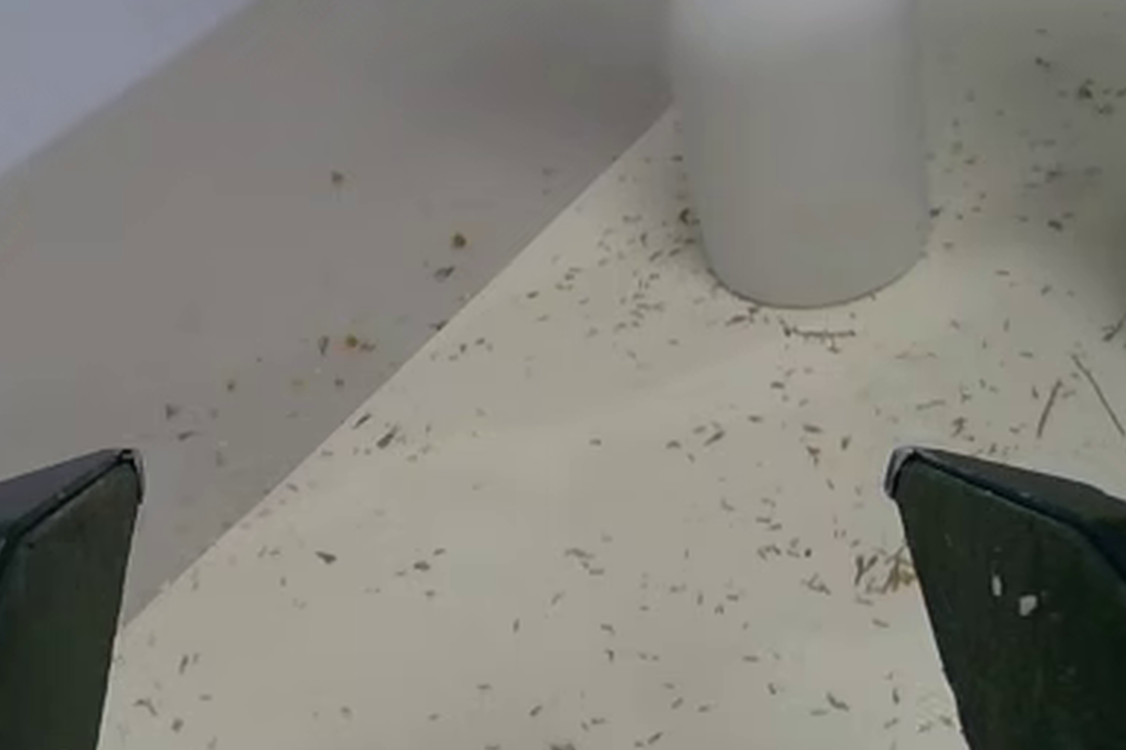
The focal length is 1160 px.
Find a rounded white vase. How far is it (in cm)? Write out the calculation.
Location: (794, 51)
Edge pixels: (673, 76), (917, 61)
Size in pixels = √((917 - 673)² + (76 - 61)²) = 244 px
Actual size ≈ 7.3 cm
Distance = focal length × actual size / size in pixels = 1160 × 7.3 / 244 = 34.7 cm
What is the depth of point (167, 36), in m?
0.745
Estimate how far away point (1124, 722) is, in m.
0.072
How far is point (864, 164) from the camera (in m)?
0.353
